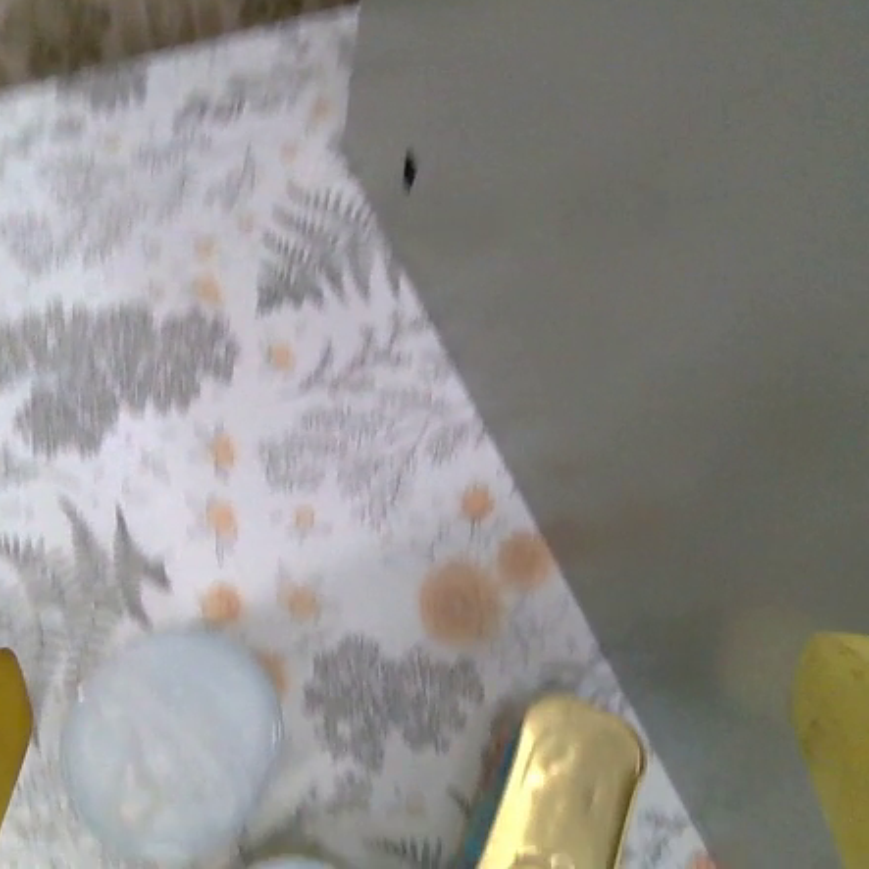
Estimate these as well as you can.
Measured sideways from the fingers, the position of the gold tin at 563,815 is 6.7 cm to the right.
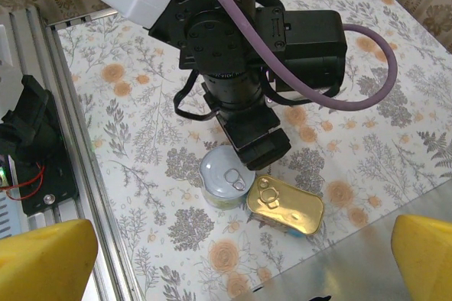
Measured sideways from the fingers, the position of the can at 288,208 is 6.3 cm to the right.
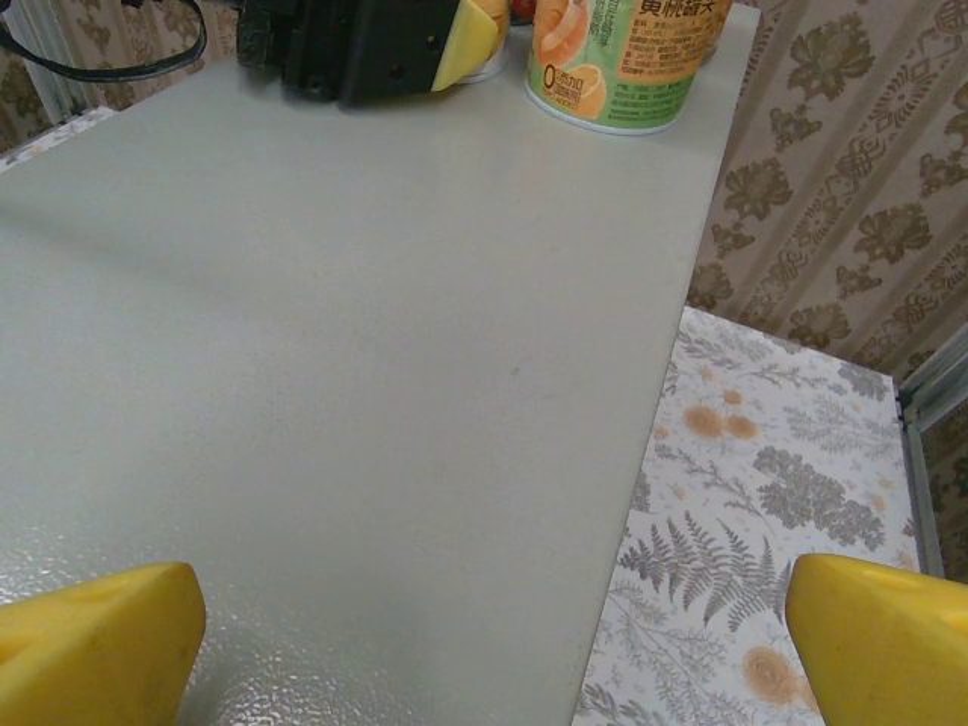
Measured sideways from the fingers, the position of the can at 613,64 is 4.9 cm to the right.
